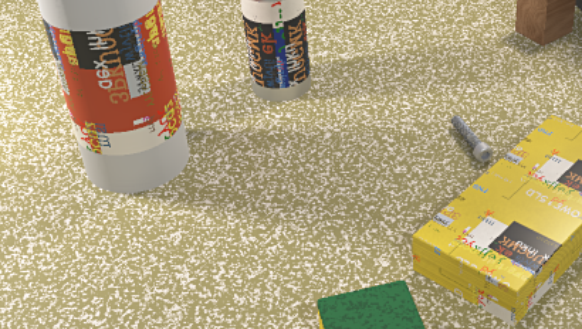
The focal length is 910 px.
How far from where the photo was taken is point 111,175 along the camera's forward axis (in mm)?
772

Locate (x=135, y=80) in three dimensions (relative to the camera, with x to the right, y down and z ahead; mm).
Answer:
(-118, -65, 719)

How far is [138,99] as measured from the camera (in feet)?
2.39

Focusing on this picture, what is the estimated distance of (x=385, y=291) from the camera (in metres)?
0.62

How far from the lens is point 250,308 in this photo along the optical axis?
666mm

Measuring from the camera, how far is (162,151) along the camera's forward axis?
0.77 metres

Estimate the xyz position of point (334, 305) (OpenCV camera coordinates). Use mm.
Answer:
(29, 94, 612)

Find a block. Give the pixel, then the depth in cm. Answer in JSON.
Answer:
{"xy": [545, 6], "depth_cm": 87.9}

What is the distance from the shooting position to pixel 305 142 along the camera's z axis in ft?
2.67

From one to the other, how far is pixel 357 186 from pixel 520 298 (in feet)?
0.64

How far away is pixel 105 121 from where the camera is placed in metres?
0.74

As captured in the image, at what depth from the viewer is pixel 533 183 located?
27.12 inches
